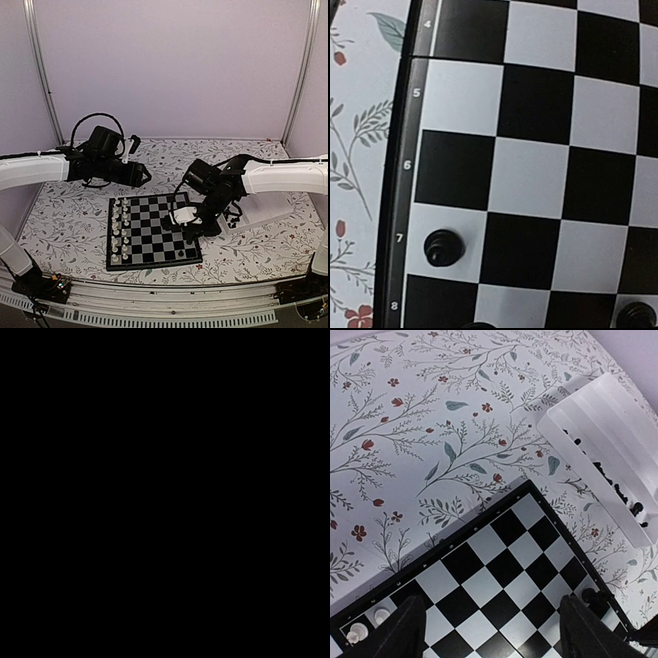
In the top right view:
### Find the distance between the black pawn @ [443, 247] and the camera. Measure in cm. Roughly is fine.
Approximately 14 cm.

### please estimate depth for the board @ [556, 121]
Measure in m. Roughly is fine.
Approximately 0.14 m.

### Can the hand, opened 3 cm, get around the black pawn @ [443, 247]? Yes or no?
yes

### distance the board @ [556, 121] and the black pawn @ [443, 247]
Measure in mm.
Estimated: 71 mm.

